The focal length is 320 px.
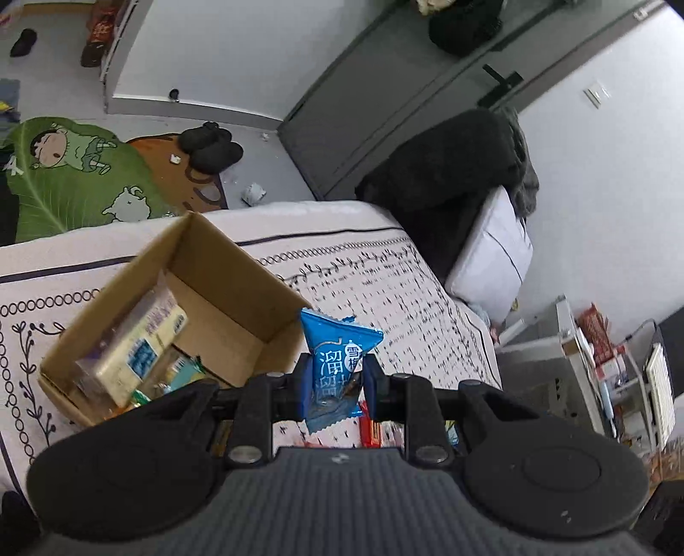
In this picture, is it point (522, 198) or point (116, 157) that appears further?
point (116, 157)

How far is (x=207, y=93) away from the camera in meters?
1.083

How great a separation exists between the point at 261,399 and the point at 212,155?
1179 mm

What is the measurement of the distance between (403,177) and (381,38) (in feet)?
3.306

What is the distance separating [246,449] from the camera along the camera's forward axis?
62 millimetres

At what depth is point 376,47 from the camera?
114.4 centimetres

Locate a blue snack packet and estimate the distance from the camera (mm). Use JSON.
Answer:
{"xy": [338, 364], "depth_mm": 139}

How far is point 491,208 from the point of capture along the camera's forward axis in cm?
66.4

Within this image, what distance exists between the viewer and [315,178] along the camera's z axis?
146.6 cm

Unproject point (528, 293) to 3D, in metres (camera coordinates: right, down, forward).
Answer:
(0.667, 0.026, 0.981)

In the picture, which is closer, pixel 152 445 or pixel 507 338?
pixel 152 445

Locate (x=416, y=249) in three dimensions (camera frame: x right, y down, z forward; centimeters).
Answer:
(17.4, -8.2, 70.4)

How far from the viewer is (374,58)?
3.811ft

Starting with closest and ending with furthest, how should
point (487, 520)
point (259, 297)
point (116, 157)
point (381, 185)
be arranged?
point (487, 520) → point (259, 297) → point (381, 185) → point (116, 157)

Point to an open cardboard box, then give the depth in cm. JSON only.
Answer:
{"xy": [240, 300], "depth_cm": 31.7}

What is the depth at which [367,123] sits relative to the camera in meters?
1.256

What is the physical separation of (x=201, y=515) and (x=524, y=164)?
803 mm

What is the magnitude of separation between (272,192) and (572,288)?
1.217 m

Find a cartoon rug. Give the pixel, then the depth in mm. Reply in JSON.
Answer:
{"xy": [81, 171], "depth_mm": 687}

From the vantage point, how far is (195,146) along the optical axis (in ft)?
3.360

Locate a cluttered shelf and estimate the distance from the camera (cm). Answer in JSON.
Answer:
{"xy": [599, 355], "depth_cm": 69.4}
